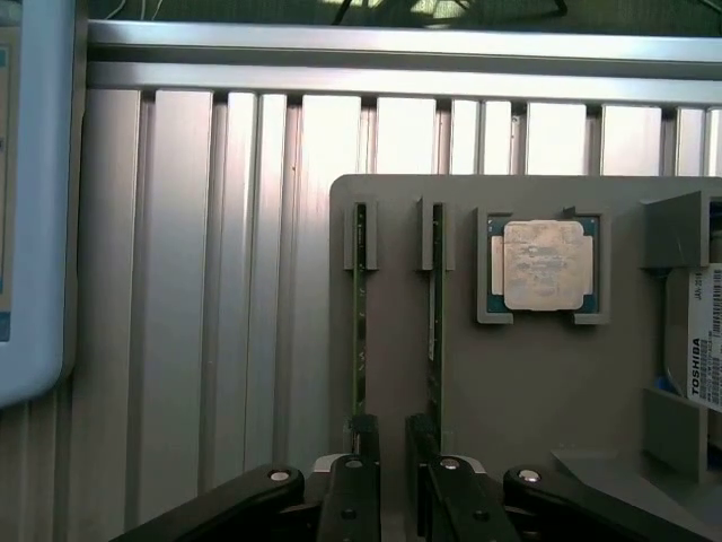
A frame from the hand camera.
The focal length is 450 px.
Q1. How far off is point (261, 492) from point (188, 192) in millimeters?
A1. 187 mm

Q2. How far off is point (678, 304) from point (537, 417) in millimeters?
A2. 86 mm

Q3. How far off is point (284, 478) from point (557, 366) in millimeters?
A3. 175 mm

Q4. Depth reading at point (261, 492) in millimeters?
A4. 89 mm

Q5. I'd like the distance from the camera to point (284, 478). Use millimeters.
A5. 96 mm

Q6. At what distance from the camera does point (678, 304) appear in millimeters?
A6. 208 mm

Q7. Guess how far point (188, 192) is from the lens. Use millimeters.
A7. 238 mm

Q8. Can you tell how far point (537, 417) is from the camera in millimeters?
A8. 226 mm

